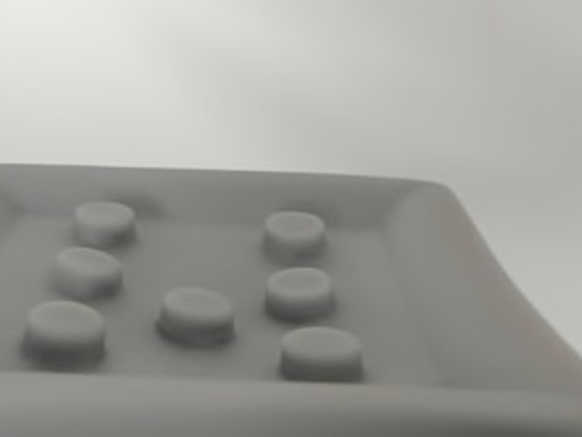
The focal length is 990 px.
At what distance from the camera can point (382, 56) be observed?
23.9cm

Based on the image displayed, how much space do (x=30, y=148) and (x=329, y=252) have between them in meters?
0.158

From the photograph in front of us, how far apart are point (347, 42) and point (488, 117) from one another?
39mm

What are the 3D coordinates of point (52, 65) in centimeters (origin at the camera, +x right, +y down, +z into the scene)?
(-5.7, -3.6, 23.3)

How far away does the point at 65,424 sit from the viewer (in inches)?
2.60

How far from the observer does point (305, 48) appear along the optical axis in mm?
237

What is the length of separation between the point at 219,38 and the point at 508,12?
0.068 meters

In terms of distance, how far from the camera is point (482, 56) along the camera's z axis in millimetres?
241

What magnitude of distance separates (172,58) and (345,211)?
14.0cm

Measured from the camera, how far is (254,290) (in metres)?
0.087

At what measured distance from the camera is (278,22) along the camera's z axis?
0.770ft

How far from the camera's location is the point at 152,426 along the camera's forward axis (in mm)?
67

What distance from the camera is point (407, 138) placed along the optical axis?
0.806 ft

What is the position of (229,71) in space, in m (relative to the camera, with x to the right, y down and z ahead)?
(-0.015, -0.035, 0.237)

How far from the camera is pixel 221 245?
96 mm

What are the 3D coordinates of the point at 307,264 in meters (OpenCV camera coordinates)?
(0.002, 0.004, 0.094)

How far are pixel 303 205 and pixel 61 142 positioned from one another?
5.77 inches

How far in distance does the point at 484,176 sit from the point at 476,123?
0.045 ft
